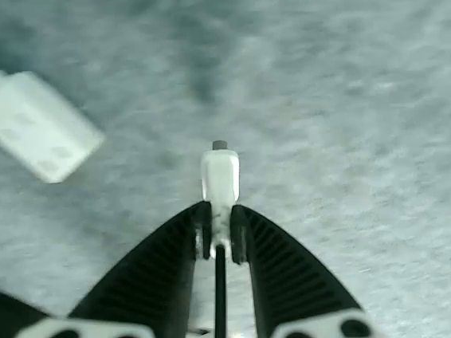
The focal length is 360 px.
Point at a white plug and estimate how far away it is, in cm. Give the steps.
Position in the image: (30, 120)
Edge pixels: (8, 151), (57, 92)
Apparent size = sqrt((57 - 8)^2 + (151 - 92)^2) = 77 px
Physical size: about 3.5 cm
Depth = focal length * physical size / apparent size = 360 * 3.5 / 77 = 16.4 cm
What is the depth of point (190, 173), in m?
0.195
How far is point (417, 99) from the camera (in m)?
0.171
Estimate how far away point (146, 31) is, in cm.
15.8
